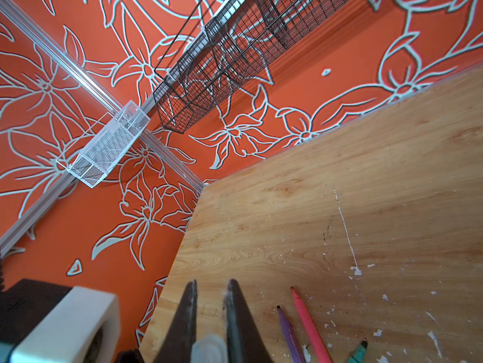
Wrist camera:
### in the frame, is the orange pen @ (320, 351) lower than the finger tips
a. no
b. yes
b

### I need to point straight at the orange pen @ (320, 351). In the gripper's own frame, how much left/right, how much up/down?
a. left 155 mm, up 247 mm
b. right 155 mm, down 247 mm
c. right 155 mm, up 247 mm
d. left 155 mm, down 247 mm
b

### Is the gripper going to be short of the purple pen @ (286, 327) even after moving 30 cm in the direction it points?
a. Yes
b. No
b

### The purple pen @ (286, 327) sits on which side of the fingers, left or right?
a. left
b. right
b

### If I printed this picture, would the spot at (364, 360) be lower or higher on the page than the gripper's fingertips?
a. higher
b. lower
b

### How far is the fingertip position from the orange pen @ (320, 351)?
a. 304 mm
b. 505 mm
a

